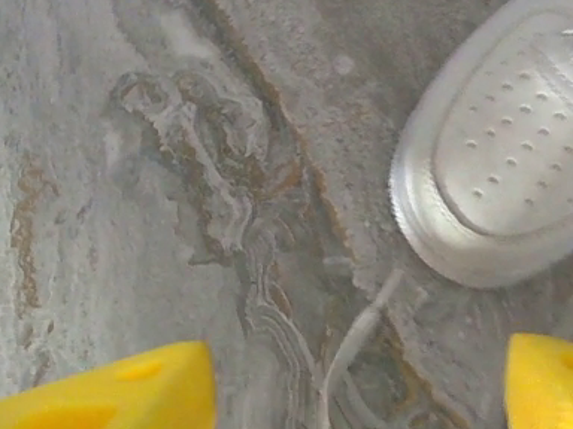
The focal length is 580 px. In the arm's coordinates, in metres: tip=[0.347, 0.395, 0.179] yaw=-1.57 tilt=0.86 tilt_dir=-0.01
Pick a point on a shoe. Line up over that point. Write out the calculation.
Shoe: pixel (552, 116)
Going straight down, the gripper lands at: (356, 388)
Gap right in the image: about 0.071 m
Gap up in the image: about 0.087 m
Image right, in the arm's axes = (cos(yaw), sin(yaw)) = (cos(-1.57), sin(-1.57)) = (0.001, -1.000)
Image up, in the arm's axes = (-sin(yaw), cos(yaw)) = (1.000, 0.001)
Move = gap right * image right + gap up * image up = 0.071 * (0.001, -1.000) + 0.087 * (1.000, 0.001) = (0.087, -0.071) m
Target = tip + move = (0.347, 0.395) + (0.087, -0.071) = (0.434, 0.324) m
Length of the move = sqrt(0.087^2 + (-0.071)^2) = 0.112 m
Lined up already (within 0.02 m)? 0.112 >= 0.02, so no
